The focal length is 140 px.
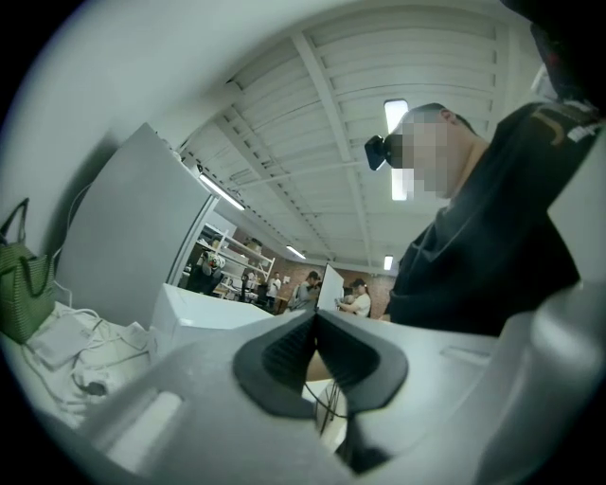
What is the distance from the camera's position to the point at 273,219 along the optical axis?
3.914 metres

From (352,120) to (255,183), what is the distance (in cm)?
178.9

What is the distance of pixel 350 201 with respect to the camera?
2430 millimetres

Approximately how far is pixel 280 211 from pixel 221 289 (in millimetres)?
2133

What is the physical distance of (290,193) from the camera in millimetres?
2749

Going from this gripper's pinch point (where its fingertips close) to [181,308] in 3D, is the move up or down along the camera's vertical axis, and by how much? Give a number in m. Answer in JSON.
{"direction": "down", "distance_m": 0.119}

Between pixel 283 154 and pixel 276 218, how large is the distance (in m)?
2.080

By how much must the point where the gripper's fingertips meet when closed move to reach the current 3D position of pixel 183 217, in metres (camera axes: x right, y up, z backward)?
(-0.600, 0.164, -0.449)

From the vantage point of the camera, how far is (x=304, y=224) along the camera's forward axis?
3479 mm

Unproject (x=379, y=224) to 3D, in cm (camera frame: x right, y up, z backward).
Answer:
(152.3, 32.2, -279.5)

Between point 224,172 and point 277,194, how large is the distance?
1.283m

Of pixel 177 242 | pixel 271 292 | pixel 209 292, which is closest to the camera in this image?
pixel 177 242

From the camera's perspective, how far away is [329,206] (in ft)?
9.067

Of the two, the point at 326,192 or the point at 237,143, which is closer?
the point at 237,143

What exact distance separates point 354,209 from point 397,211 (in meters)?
0.778

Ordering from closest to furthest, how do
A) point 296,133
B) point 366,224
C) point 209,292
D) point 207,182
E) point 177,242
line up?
point 177,242, point 296,133, point 209,292, point 207,182, point 366,224

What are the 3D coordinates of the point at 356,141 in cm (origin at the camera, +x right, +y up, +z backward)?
(58.5, 115.4, -142.6)

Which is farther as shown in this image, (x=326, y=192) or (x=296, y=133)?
(x=326, y=192)

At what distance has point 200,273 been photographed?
1648 millimetres

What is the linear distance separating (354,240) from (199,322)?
12.593 feet

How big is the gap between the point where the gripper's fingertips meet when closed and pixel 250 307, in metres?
0.647

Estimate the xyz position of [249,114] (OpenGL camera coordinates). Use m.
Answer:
(-0.715, 1.593, -1.383)

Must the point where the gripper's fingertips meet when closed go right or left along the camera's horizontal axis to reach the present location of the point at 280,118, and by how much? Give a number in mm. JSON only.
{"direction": "left", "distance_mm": 314}

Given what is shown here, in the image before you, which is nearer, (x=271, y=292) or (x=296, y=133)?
(x=296, y=133)

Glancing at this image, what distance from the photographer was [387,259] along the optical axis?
10.436 feet

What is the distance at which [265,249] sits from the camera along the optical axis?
484.3cm

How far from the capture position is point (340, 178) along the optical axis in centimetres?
203.2
